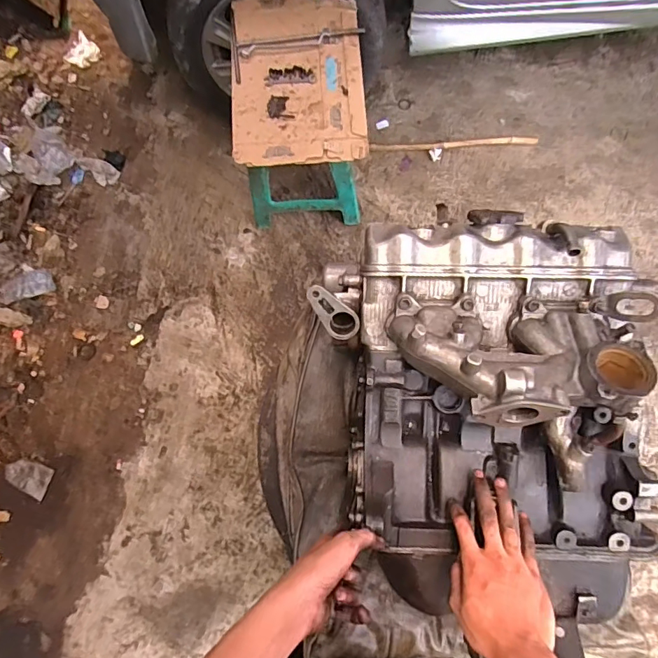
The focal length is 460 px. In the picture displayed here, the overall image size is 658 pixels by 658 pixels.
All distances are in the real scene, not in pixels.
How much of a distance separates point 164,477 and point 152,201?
0.821 metres

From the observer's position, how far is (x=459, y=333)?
489mm

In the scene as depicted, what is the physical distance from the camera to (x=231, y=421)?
4.293ft

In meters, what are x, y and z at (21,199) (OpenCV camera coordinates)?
(-0.917, -0.385, 1.384)

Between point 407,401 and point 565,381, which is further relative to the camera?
point 407,401

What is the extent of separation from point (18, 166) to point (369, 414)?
1433 millimetres

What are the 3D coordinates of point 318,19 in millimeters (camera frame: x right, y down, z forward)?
(-23, -703, 1055)

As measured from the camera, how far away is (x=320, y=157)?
98.6 centimetres

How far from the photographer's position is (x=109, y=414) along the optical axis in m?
1.293

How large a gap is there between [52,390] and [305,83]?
40.91 inches

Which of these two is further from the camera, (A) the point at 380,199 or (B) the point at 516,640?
(A) the point at 380,199

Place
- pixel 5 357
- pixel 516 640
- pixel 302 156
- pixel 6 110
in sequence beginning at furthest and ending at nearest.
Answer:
pixel 6 110 > pixel 5 357 > pixel 302 156 > pixel 516 640

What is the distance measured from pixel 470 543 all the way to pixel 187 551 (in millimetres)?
954

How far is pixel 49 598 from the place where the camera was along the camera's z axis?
3.811 ft

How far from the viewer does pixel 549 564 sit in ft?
1.877

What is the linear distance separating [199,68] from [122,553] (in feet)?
4.288

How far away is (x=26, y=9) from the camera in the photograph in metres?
1.474

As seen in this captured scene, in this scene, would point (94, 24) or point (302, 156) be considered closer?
point (302, 156)

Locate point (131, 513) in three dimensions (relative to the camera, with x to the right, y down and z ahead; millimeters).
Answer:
(-519, 485, 1222)

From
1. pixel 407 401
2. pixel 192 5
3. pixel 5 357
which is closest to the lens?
pixel 407 401

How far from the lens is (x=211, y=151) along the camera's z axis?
1470 millimetres

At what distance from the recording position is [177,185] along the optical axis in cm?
145.2

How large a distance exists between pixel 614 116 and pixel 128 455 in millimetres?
1805
